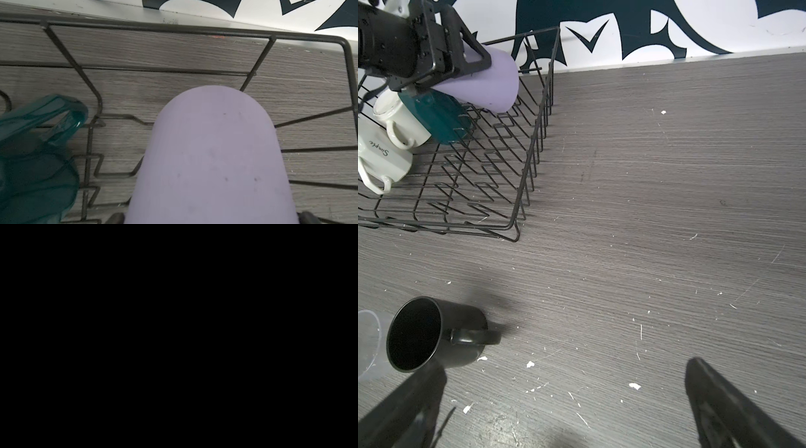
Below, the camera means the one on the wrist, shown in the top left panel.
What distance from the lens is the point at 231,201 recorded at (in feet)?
0.23

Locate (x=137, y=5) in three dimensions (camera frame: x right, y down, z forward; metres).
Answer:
(-0.051, -0.129, 0.287)

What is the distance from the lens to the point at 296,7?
0.850 ft

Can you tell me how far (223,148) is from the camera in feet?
0.28

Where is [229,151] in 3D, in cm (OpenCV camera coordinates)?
(2.1, 1.4, 8.6)

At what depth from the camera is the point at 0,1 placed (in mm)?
256

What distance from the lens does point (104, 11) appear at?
0.895 ft

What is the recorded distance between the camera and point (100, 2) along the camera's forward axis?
0.28m

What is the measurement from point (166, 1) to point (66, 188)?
0.22 meters

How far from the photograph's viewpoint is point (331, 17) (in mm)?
269

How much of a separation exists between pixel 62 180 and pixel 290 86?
0.838ft

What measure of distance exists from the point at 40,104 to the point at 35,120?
1.1 centimetres

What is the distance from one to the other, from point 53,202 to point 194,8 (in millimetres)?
242

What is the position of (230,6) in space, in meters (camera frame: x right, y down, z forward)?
(0.068, -0.128, 0.272)

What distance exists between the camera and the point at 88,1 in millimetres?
278

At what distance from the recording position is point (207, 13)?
284 mm
